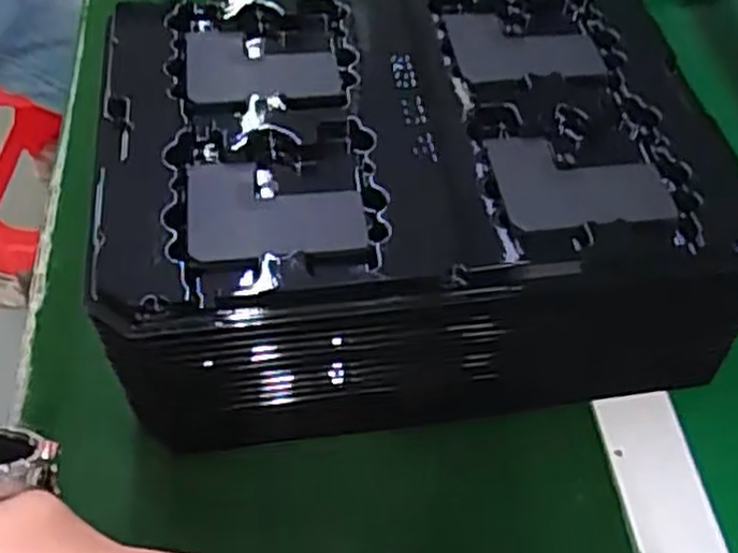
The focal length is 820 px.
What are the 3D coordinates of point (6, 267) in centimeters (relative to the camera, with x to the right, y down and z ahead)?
(-57.6, -1.3, 131.7)

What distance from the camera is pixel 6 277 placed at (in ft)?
4.36

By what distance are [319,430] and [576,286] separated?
0.15m

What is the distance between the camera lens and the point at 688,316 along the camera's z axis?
36.5cm

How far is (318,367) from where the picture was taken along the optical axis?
36.3 cm

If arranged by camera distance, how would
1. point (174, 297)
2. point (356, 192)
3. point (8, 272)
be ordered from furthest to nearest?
1. point (8, 272)
2. point (356, 192)
3. point (174, 297)

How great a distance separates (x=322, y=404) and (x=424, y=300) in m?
0.08

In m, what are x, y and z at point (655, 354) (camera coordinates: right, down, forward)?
(0.139, 0.038, 0.391)

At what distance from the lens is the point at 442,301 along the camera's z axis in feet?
1.11

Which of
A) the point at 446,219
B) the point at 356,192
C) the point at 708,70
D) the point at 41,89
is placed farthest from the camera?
the point at 41,89

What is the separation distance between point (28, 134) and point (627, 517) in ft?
4.42

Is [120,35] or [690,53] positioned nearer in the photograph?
[120,35]

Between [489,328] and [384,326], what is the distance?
4.8 centimetres

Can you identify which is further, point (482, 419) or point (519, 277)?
point (482, 419)

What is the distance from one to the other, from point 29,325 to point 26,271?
0.94 m

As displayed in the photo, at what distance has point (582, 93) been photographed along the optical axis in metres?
0.40

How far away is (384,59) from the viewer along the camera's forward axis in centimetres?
41.6

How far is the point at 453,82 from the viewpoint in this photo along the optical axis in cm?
40.5

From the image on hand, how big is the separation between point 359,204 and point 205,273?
0.07 meters

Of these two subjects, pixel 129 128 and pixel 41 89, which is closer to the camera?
pixel 129 128

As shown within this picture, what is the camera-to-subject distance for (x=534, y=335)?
1.206 ft

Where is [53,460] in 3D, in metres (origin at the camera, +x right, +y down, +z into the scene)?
(-0.108, 0.063, 0.279)

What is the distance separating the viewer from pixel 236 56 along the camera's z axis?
1.404 feet
